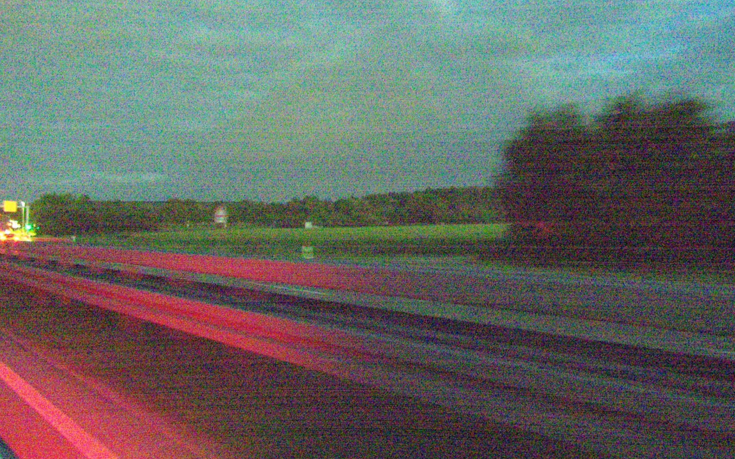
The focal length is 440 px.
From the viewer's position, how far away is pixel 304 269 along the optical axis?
2086 centimetres

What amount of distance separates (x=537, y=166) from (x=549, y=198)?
152cm

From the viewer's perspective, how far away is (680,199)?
16574 mm

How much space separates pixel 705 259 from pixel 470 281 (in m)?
8.56

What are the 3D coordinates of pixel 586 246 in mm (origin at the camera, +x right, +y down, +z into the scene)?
(8775, 652, 18503)

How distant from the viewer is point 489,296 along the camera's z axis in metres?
12.6

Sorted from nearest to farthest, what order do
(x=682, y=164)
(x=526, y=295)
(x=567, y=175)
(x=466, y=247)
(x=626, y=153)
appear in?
(x=526, y=295) → (x=682, y=164) → (x=626, y=153) → (x=567, y=175) → (x=466, y=247)

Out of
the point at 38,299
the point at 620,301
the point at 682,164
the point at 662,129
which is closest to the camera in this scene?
the point at 38,299

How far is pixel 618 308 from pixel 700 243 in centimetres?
838

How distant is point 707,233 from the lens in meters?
16.2

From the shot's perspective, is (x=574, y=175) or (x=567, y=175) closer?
(x=574, y=175)

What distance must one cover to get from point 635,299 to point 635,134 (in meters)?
8.55

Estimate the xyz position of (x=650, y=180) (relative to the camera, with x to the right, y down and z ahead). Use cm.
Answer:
(1040, -179, 1704)

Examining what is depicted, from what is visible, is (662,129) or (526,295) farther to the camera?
(662,129)

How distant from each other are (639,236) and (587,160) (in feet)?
11.3

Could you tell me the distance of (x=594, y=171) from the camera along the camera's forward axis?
57.3 feet

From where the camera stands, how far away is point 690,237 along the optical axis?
16.8 m

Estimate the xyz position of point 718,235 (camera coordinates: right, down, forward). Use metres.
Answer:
(12.23, 0.20, 16.32)

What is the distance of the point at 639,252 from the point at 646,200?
76.8 inches

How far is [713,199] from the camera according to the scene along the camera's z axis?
1611 cm

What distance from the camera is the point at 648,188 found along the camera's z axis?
16.6 m

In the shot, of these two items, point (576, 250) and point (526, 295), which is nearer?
point (526, 295)

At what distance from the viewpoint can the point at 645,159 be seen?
55.6 ft
